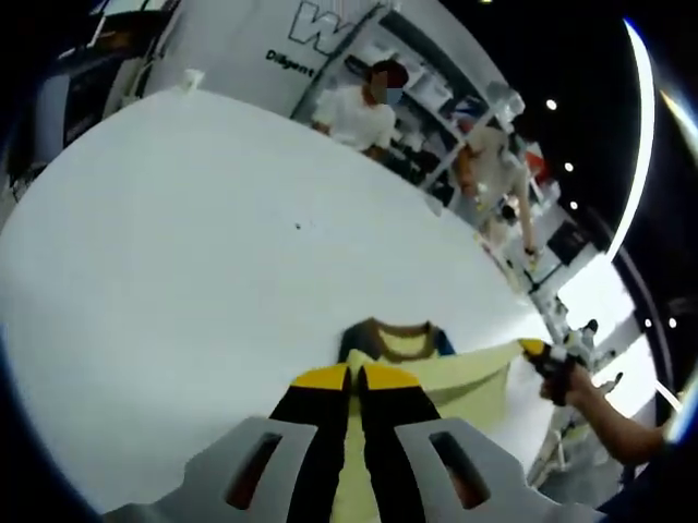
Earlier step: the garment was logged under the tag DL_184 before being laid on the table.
Does the white table near (x=218, y=240) appear closer to the camera than the white shirt near (x=354, y=110) in this picture? Write 1 for yes and 0 for no.
1
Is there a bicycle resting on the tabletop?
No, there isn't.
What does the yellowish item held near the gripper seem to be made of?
Fabric
Depth to the brown collar near (x=394, y=328), please. Use a full sentence.
In this image, the depth of the brown collar near (x=394, y=328) is roughly 31.4 cm.
What's the 3D distance the white shirt near (x=354, y=110) to the spot at pixel (x=461, y=236)? Use a full sentence.
The direct distance between the white shirt near (x=354, y=110) and the spot at pixel (x=461, y=236) works out to 94.2 cm.
Now determine: the spot at pixel (x=305, y=211) or the spot at pixel (x=461, y=236), which is farther from the camera? Use a full sentence.
Out of the spot at pixel (x=305, y=211) and the spot at pixel (x=461, y=236), the one further from the camera is the spot at pixel (x=461, y=236).
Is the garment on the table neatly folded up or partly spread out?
It is partly spread out, with one side being pulled outward.
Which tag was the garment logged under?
The garment was logged under the tag DL_184.
